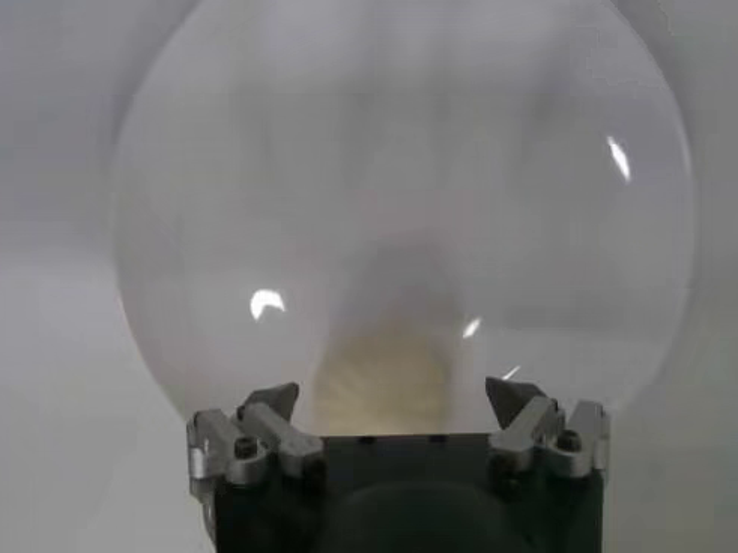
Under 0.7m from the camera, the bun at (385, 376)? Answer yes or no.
Yes

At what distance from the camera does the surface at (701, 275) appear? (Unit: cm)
Maybe 29.6cm.

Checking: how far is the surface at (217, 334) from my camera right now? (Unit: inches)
It's about 11.2in away.

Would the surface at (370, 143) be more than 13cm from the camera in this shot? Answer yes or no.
Yes

